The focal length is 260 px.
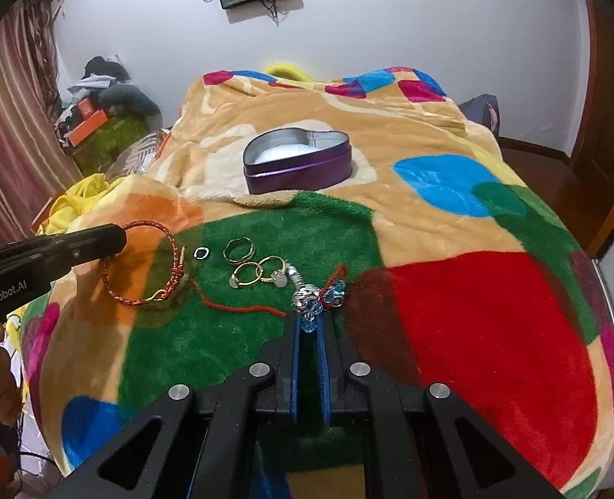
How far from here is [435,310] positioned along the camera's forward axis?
0.12m

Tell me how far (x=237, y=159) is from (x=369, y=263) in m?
0.22

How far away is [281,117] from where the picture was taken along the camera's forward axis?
1.045 ft

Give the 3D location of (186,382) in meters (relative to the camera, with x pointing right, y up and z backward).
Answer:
(-0.059, -0.065, -0.103)

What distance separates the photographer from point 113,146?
1.18m

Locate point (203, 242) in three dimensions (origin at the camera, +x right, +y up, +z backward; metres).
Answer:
(-0.078, 0.006, -0.183)

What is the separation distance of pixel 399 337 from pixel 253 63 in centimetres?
156.5

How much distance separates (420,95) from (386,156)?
1.581 feet

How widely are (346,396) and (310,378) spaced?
40mm

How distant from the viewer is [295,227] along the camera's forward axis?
7.01 inches

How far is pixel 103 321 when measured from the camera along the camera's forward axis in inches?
4.74

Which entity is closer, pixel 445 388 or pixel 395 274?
pixel 445 388

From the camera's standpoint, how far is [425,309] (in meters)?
0.12

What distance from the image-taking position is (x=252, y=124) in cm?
32.6

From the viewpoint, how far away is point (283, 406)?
6.6 cm

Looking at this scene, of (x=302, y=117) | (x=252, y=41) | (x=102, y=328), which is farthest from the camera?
(x=252, y=41)

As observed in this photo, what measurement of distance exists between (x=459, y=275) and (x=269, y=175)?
15.3 centimetres

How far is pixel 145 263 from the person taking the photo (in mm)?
155

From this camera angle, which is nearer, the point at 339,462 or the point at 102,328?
the point at 339,462

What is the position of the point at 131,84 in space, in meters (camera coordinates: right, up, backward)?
(-1.210, 1.165, -1.197)

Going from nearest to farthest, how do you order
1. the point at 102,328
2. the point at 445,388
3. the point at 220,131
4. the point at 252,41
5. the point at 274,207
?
the point at 445,388 → the point at 102,328 → the point at 274,207 → the point at 220,131 → the point at 252,41

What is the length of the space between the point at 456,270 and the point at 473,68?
1.59 meters

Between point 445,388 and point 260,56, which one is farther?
point 260,56
